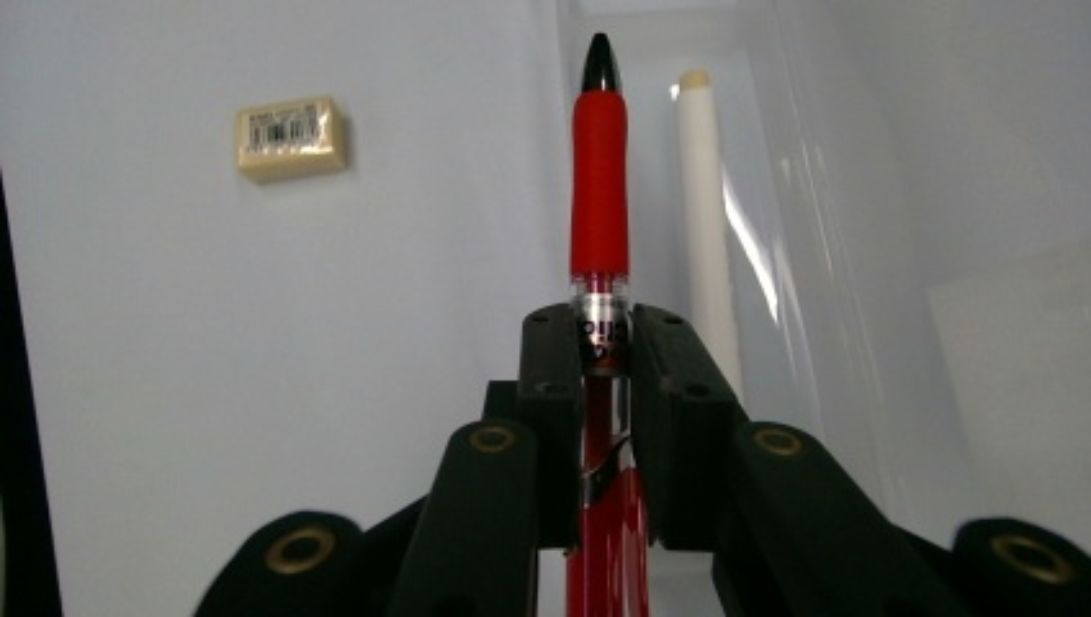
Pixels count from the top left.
The red pen — depth? No need to be exact. Reply in plain English.
The red pen is at a depth of 8 centimeters.
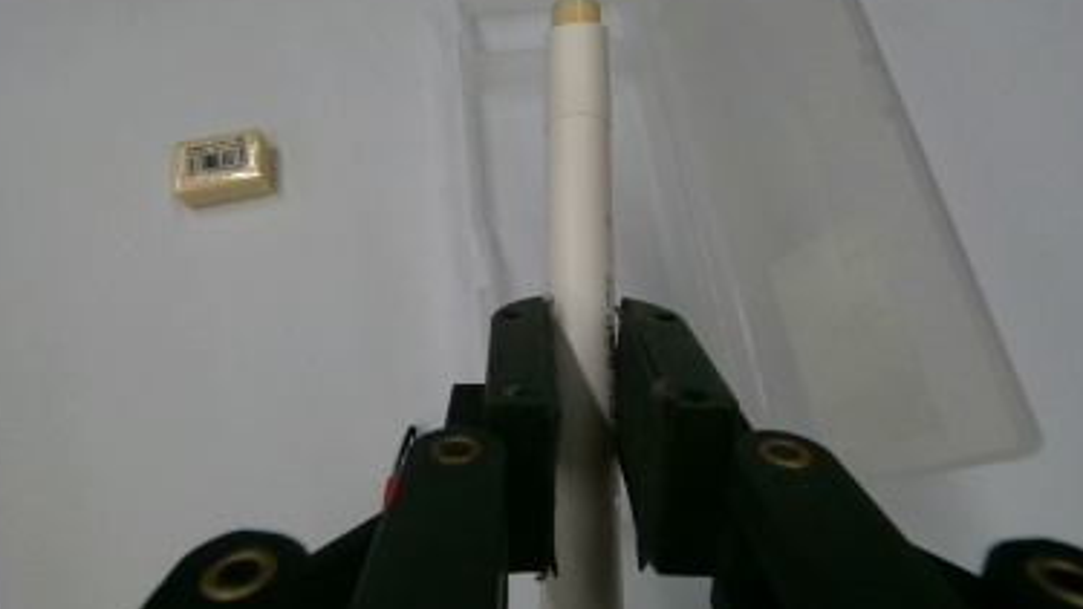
The small tan eraser seen at column 223, row 165 — depth? No need to be exact. Reply in plain English.
The small tan eraser seen at column 223, row 165 is at a depth of 23 centimeters.
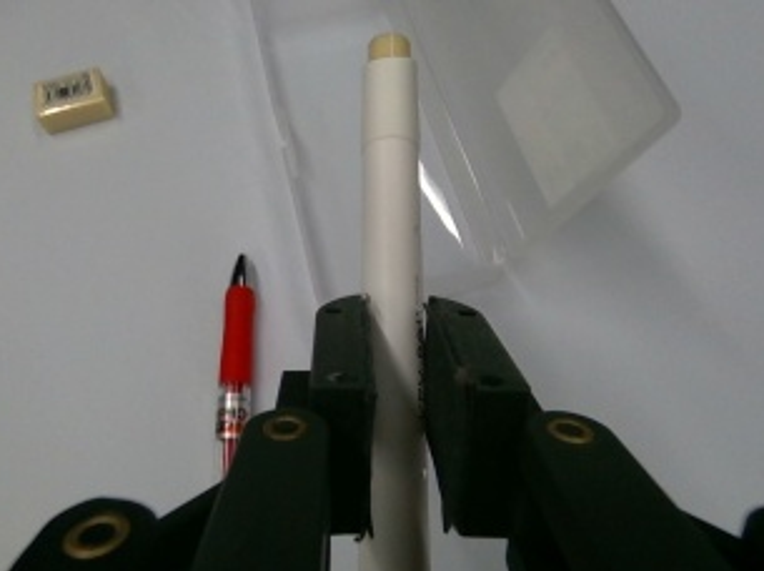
The small tan eraser seen at column 73, row 96 — depth? No need to be exact. Reply in plain English.
The small tan eraser seen at column 73, row 96 is at a depth of 25 centimeters.
